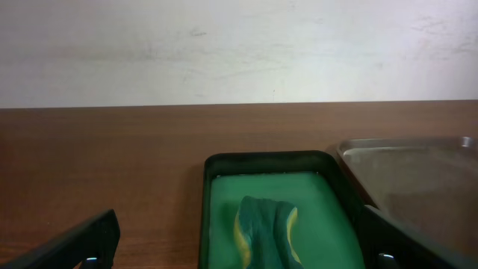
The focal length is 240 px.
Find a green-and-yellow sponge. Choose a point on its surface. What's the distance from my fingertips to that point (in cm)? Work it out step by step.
Where the fingertips would meet: at (237, 221), depth ≈ 9.5 cm
Green-and-yellow sponge: at (266, 217), depth ≈ 27.0 cm
Ahead = object depth - fingertip depth = 27.0 - 9.5 = 17.5 cm
Right of the fingertips ≈ 3.1 cm
Down from the fingertips ≈ 5.7 cm
Distance = sqrt(ahead^2 + right^2 + down^2) = sqrt(17.5^2 + 3.1^2 + 5.7^2) = 18.7 cm
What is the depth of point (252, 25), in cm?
54.4
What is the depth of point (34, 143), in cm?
45.7
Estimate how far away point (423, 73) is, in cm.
62.5
